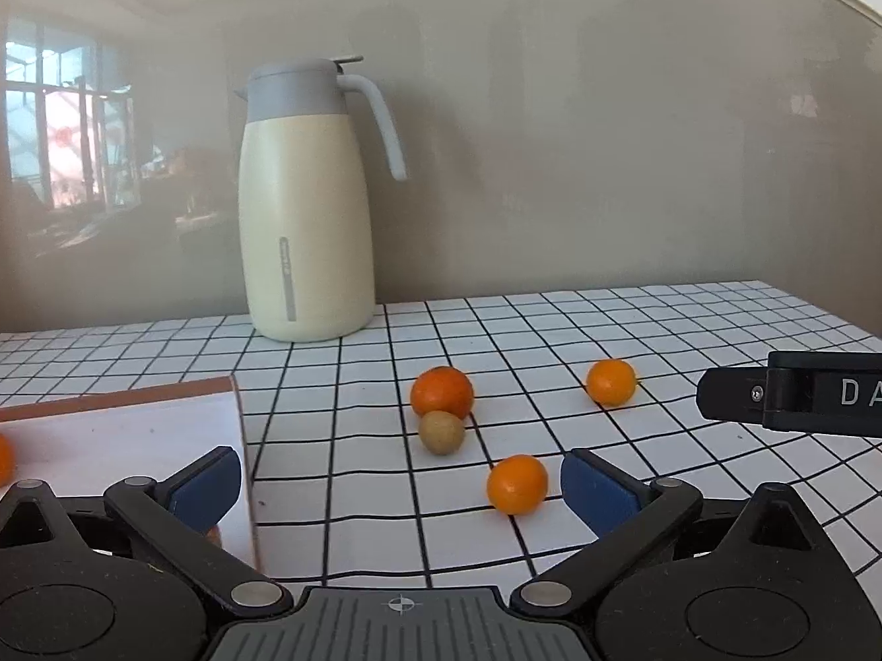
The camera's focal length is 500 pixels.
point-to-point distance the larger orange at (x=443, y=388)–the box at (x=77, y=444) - 251 millimetres
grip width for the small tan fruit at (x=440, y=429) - 27 millimetres
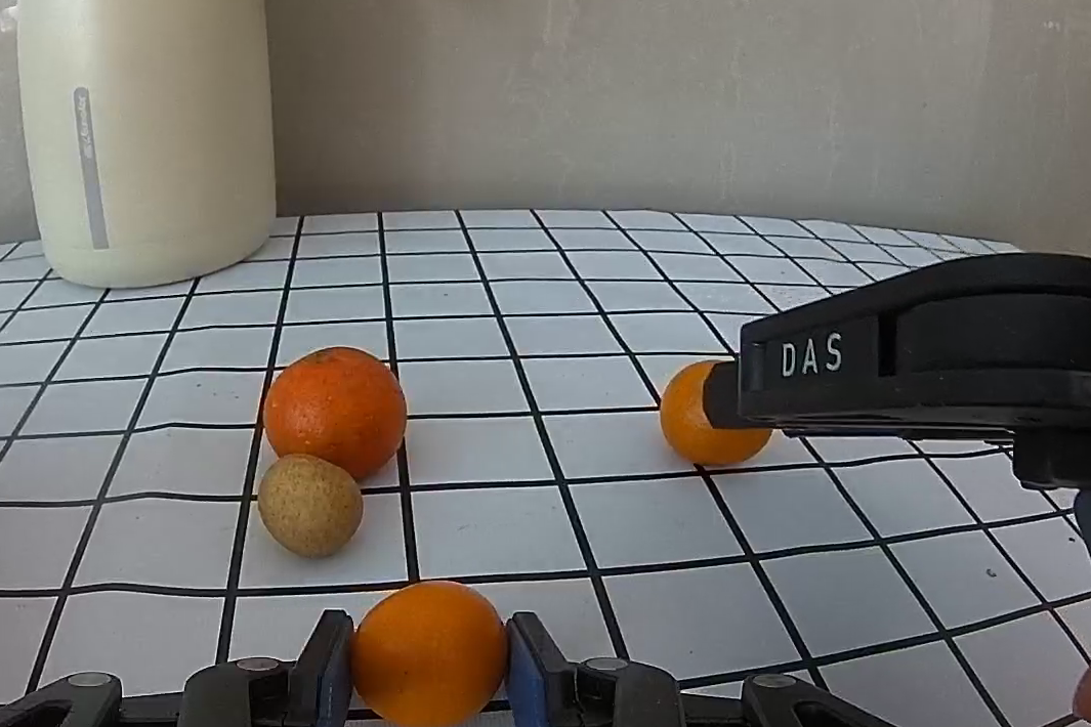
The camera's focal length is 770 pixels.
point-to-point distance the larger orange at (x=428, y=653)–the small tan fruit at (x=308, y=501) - 66 millimetres
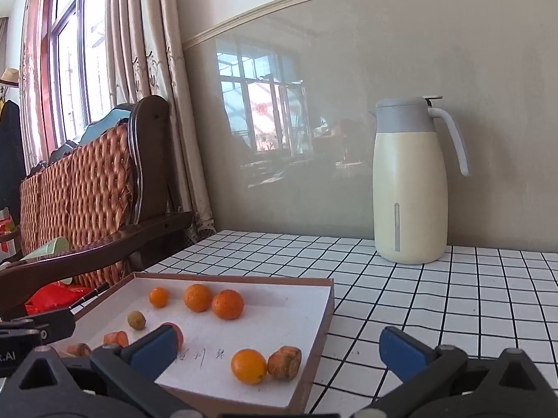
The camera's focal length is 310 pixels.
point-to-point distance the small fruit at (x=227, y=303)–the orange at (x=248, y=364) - 126 millimetres
